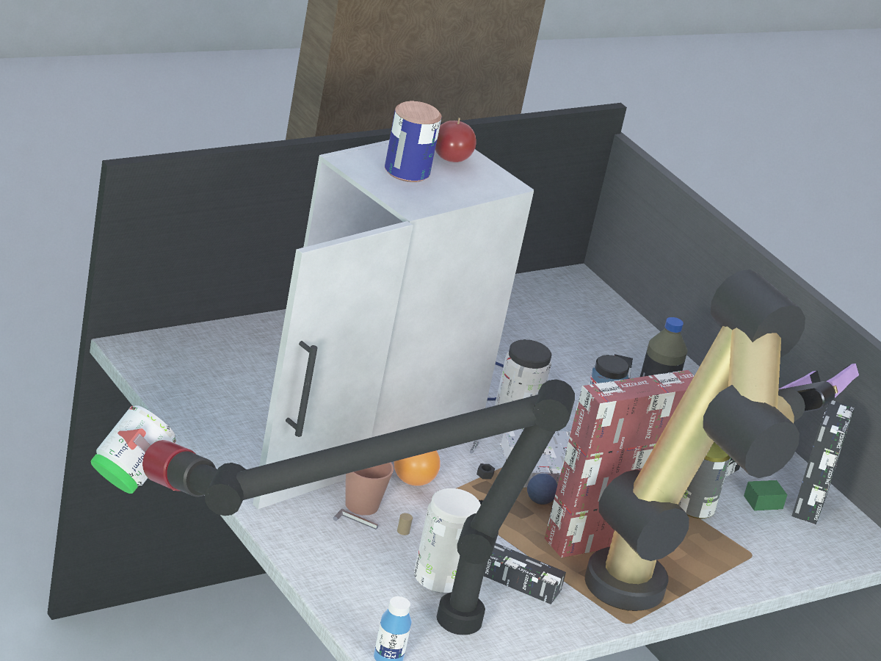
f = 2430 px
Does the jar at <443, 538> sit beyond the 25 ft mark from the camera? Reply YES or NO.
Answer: NO.
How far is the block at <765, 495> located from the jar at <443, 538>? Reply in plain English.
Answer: 2.2 ft or so.
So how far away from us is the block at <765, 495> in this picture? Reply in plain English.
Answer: About 13.4 ft from the camera.
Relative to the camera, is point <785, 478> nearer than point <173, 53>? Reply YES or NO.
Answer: YES.
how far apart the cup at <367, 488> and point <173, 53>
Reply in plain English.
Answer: About 10.0 ft.
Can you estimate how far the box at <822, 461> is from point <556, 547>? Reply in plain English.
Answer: Straight line: 1.6 ft.
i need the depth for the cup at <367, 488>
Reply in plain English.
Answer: Maybe 12.6 ft.
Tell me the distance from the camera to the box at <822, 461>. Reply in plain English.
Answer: Roughly 13.2 ft from the viewpoint.
